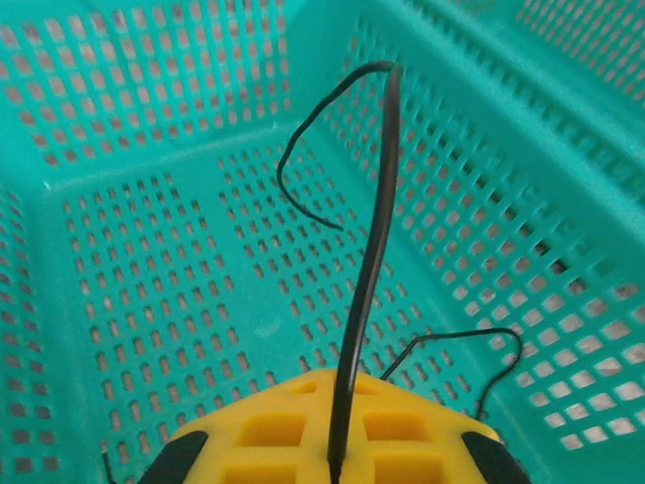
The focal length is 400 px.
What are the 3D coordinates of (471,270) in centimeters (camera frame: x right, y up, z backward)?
(7.6, -1.5, -20.9)

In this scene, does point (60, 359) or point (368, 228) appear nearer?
point (60, 359)

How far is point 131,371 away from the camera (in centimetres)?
19.2

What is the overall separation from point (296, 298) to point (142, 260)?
0.09m

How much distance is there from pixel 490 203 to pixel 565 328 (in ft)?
0.21

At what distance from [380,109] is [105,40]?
0.523 feet

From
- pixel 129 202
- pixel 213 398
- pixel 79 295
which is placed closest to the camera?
pixel 213 398

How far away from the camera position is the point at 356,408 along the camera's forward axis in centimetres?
7.0

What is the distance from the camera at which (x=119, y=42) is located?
0.721 ft

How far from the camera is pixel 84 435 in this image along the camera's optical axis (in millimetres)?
172

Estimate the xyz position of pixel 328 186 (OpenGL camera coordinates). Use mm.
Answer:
(0, 39, -272)

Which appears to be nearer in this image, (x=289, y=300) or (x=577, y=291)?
(x=577, y=291)

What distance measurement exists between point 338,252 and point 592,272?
132mm

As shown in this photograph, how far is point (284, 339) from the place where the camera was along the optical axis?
0.21 metres

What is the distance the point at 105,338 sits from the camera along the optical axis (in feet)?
0.65

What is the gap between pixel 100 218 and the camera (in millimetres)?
240

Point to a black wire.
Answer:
(367,252)

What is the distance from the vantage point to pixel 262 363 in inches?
7.91
